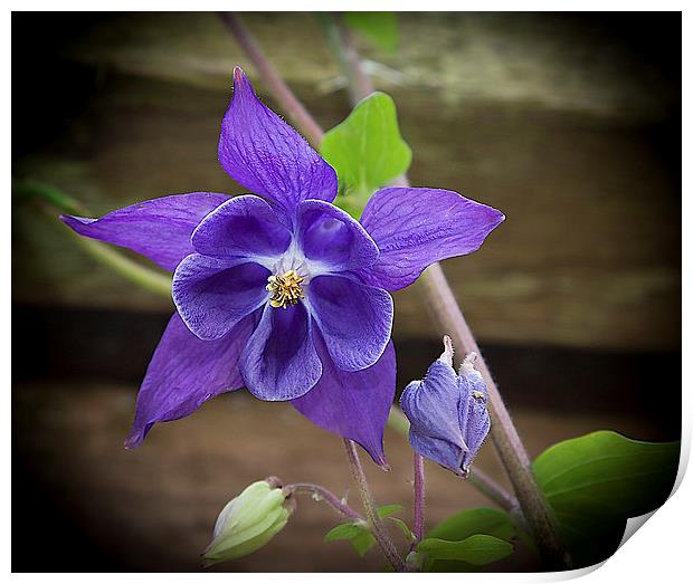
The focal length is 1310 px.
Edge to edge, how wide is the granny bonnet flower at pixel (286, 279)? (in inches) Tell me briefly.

Around 1.8 inches, I'd say.

